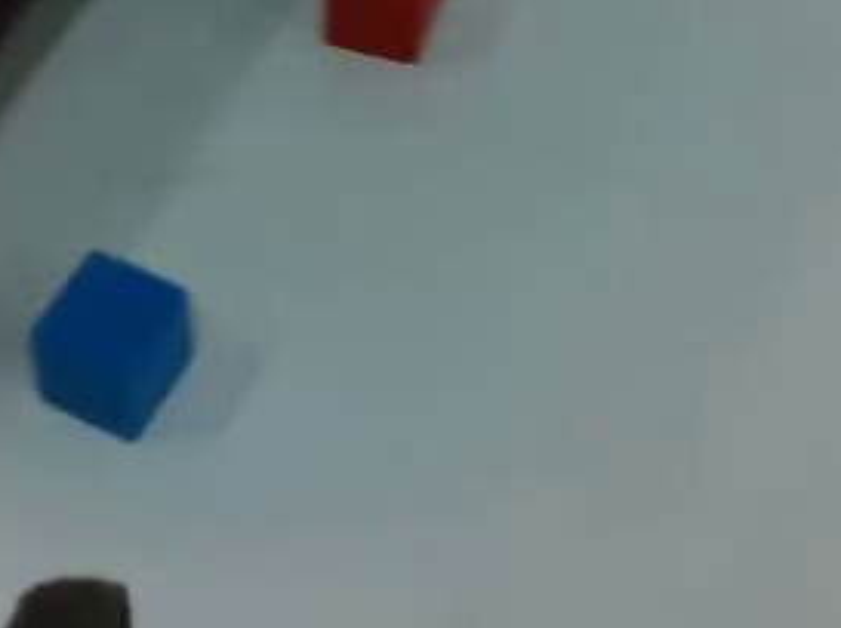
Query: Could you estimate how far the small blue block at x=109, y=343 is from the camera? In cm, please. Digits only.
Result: 44.2
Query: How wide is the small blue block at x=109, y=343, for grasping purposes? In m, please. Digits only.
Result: 0.036
